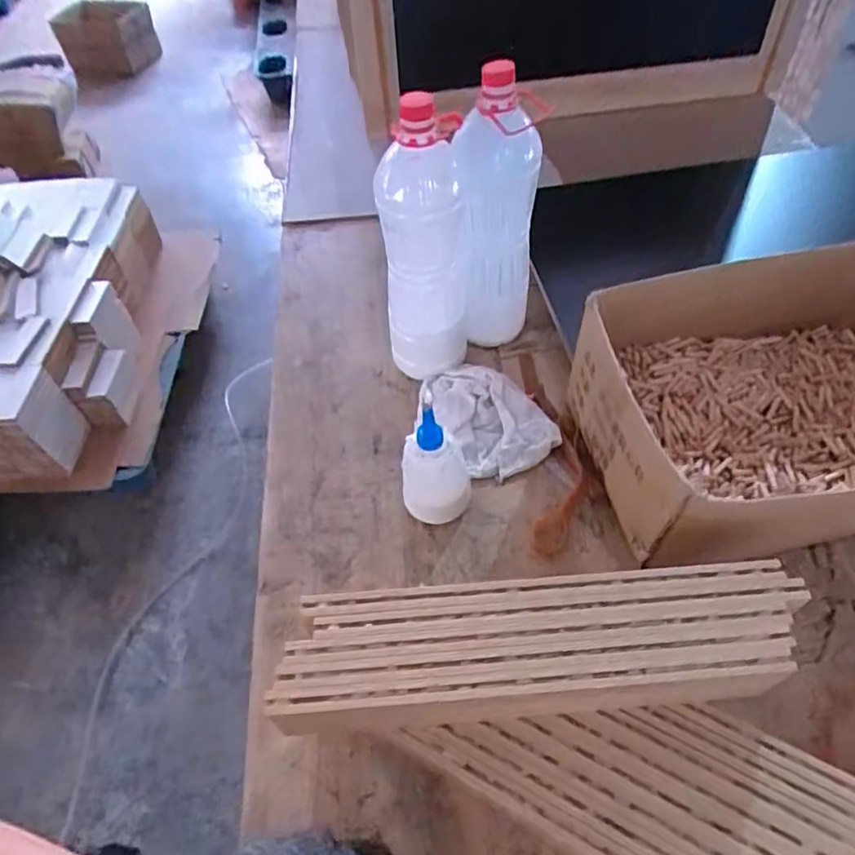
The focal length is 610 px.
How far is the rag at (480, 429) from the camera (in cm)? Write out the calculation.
Edge pixels: (434, 376), (533, 467)
Real size ≈ 14.9 cm
Size in pixels = √((533 - 434)² + (467 - 376)²) = 134 px
Depth = focal length × real size / size in pixels = 610 × 14.9 / 134 = 67.8 cm
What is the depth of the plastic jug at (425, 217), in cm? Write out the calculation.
Edge pixels: (412, 92), (427, 379)
Real size ≈ 29.9 cm
Size in pixels = √((427 - 412)² + (379 - 92)²) = 287 px
Depth = focal length × real size / size in pixels = 610 × 29.9 / 287 = 63.6 cm
